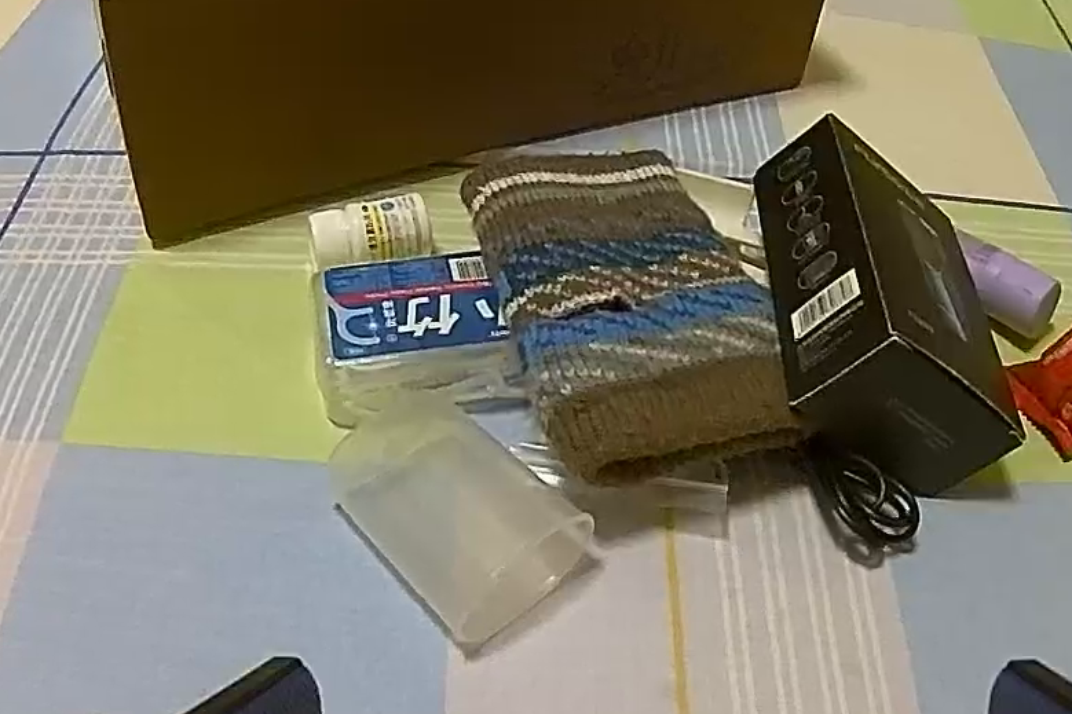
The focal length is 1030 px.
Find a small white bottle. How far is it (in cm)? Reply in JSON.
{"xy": [370, 227], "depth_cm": 38.1}
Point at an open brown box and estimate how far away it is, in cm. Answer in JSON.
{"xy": [478, 83], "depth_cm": 41.8}
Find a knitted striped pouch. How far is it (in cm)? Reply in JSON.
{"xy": [629, 317], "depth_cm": 33.1}
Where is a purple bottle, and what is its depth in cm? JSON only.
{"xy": [1014, 282], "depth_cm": 41.1}
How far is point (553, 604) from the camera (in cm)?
31.3
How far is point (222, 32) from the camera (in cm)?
33.4
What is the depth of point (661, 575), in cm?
32.6
